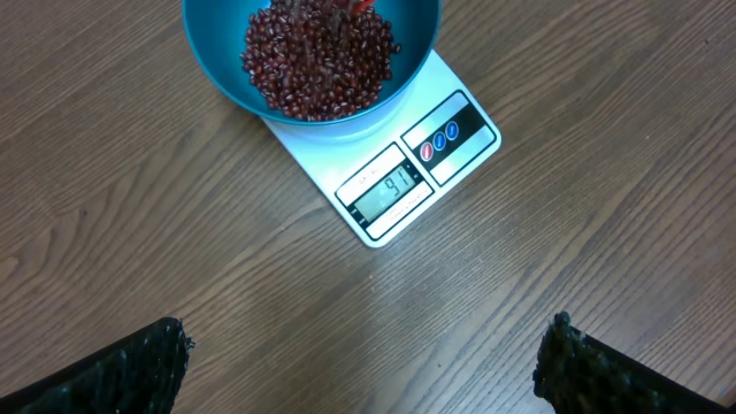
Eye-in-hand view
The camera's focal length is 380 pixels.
Q: How much farther forward along the gripper's axis is the white scale located at (401, 173) than the fingertips? Tell me briefly.
A: Around 227 millimetres forward.
Q: To get the tool pointing straight at the teal-blue bowl located at (219, 46), which way do I go and by how much? Answer in a sentence.
A: Shift it 107 millimetres left and 59 millimetres up.
Q: In the direction the gripper is pointing, how far off is the teal-blue bowl located at (219, 46)? Tell me briefly.
A: Estimated 218 millimetres.
Q: Which way to the white scale located at (401, 173) from the tool tip, left or right? Tell me briefly.
A: Right, that's it.
